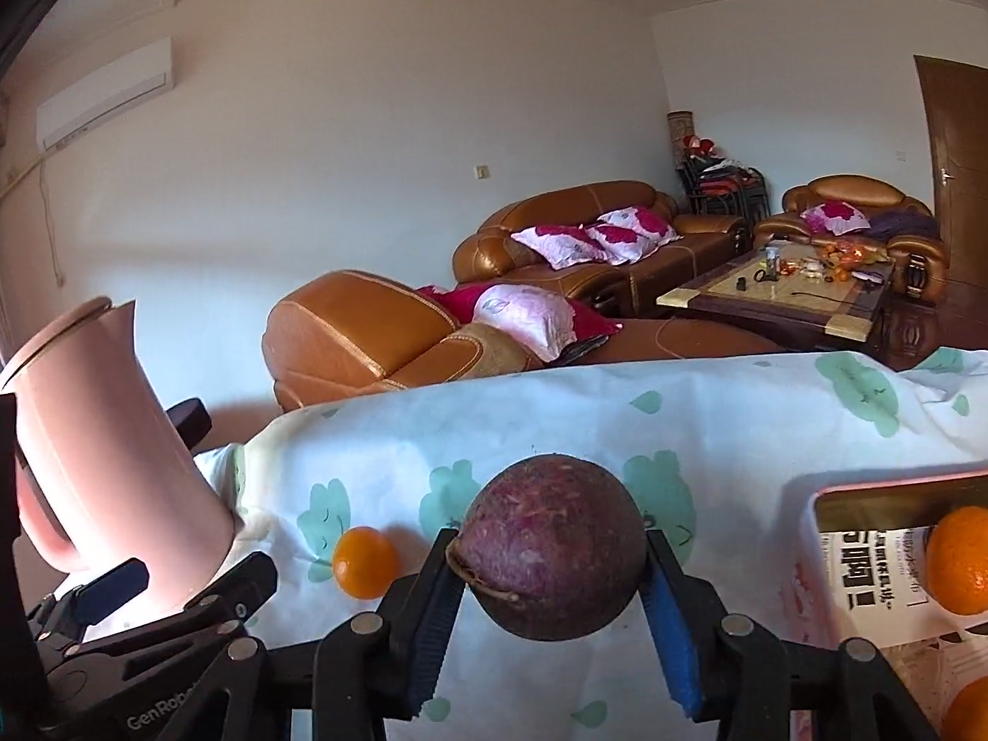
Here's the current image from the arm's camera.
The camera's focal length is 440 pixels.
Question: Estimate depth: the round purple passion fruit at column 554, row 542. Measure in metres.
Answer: It's about 0.092 metres away.

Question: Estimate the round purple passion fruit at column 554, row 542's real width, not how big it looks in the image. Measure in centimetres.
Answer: 4.6 centimetres

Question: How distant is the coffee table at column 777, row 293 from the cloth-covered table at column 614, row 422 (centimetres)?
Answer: Best guess: 149.3 centimetres.

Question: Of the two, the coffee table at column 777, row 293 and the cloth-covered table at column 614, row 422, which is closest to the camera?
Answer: The closer one is the cloth-covered table.

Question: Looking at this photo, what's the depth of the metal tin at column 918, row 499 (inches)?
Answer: Estimated at 5.2 inches.

